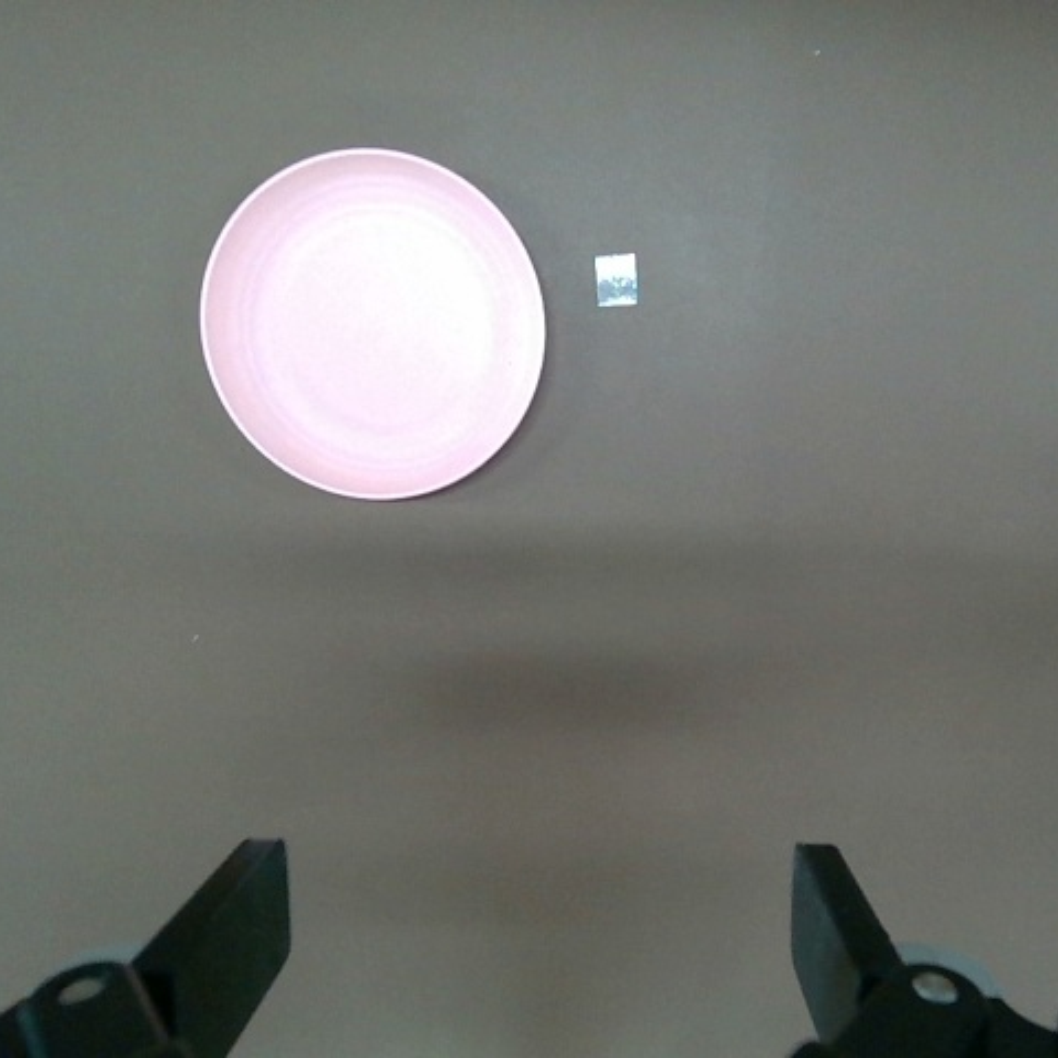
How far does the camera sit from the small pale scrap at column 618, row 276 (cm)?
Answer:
51.5 centimetres.
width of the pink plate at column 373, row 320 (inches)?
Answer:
7.8 inches.
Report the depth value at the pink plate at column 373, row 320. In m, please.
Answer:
0.509 metres.
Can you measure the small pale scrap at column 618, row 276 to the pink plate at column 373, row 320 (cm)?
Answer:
14.9 centimetres.
